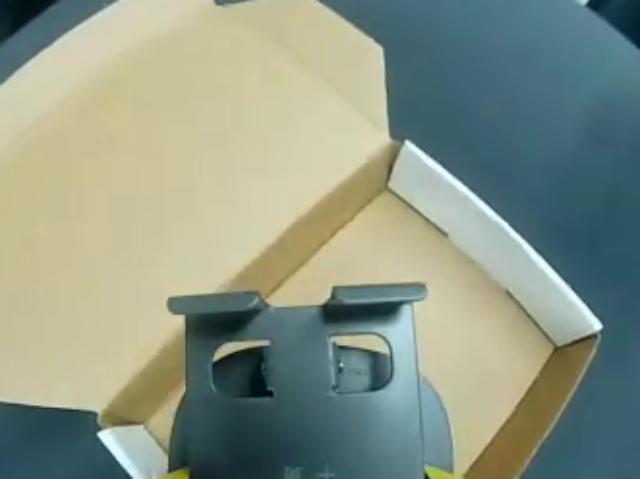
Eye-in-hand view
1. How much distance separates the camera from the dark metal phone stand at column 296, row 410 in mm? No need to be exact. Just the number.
98
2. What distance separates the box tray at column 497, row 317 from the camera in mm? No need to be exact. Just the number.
212
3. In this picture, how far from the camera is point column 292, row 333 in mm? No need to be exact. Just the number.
106
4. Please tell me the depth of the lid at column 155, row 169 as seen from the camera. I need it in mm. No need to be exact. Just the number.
179
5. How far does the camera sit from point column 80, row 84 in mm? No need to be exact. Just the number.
185
